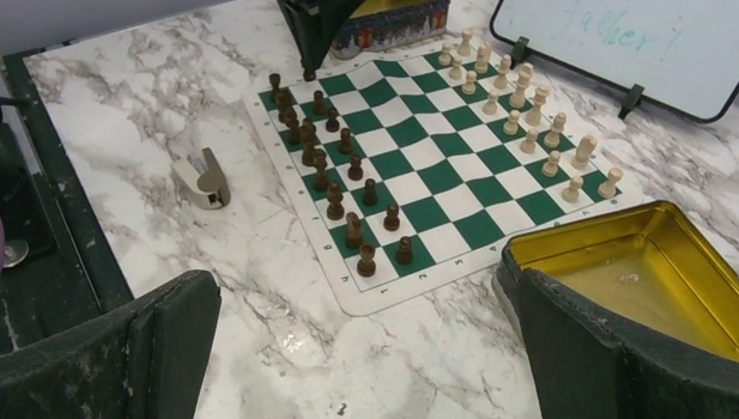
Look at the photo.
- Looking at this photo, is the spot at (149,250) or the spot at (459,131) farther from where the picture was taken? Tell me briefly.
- The spot at (459,131), by depth.
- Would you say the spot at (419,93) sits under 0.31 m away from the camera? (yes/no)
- No.
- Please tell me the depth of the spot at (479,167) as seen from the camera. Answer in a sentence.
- The depth is 0.545 m.
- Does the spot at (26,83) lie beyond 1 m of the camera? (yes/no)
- No.
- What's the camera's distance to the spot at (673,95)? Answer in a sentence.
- The depth is 0.584 m.
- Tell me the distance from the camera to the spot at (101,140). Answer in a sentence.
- It's roughly 0.557 m from the lens.
